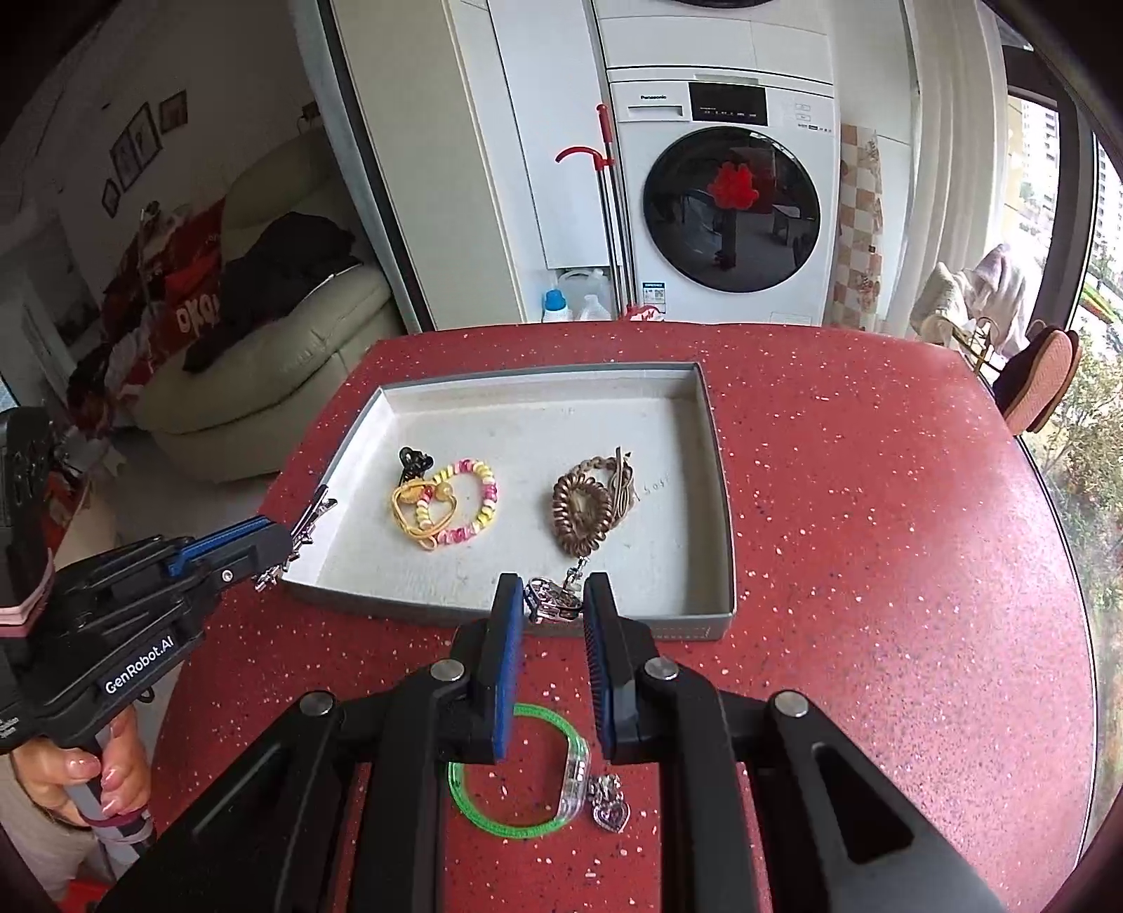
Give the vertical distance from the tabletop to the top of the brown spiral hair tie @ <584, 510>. 2.2 cm
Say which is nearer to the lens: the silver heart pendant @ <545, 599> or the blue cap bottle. The silver heart pendant
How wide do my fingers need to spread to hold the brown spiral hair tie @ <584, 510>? 4.7 cm
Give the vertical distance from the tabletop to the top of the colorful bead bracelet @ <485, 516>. 1.5 cm
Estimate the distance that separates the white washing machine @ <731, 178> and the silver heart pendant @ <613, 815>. 123.0 cm
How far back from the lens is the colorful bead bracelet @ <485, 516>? 28.8 cm
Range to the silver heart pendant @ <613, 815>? 16.0 cm
